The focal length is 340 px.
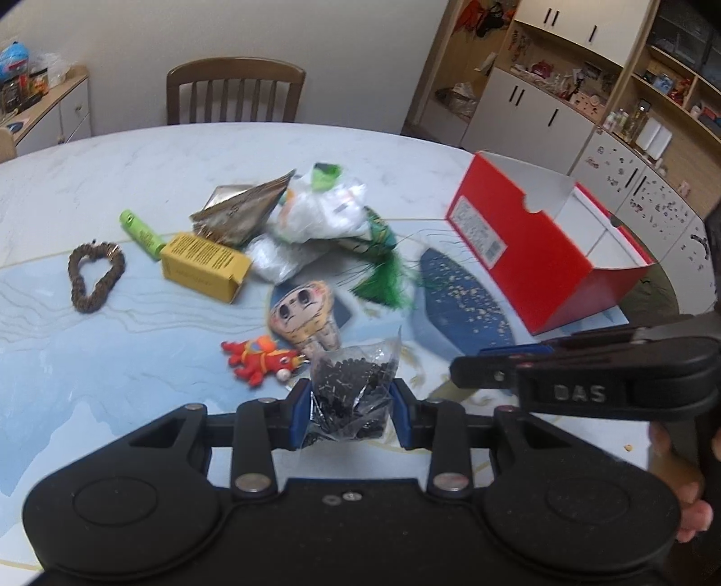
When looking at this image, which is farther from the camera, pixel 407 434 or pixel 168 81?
pixel 168 81

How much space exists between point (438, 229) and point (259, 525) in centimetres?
41.8

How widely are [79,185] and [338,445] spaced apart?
0.447 m

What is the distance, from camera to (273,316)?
0.252m

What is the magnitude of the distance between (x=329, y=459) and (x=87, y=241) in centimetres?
31.6

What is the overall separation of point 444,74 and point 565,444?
11.148ft

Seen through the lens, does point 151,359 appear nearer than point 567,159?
Yes

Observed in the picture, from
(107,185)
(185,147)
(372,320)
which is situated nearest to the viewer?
(372,320)

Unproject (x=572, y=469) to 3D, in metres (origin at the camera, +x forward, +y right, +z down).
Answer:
(0.054, 0.047, 0.035)

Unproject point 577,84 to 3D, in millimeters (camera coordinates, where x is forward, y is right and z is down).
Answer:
(1646, 1650, -1646)

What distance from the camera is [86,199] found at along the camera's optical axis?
0.300 metres

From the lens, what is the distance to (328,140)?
523 mm

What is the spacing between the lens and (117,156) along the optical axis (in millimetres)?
368

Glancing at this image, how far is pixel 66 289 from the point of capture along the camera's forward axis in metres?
0.223

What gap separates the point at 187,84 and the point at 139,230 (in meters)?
0.877

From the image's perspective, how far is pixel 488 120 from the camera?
2.183m

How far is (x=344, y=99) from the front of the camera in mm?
1159

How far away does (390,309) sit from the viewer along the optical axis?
30.7cm

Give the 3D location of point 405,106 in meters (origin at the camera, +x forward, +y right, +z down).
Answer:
(1.275, 0.225, -0.881)

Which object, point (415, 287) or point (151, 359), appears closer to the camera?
point (151, 359)

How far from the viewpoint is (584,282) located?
27.4 centimetres

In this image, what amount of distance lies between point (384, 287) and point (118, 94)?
116.2cm

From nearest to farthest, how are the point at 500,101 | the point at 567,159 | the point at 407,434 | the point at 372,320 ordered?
the point at 407,434, the point at 372,320, the point at 567,159, the point at 500,101
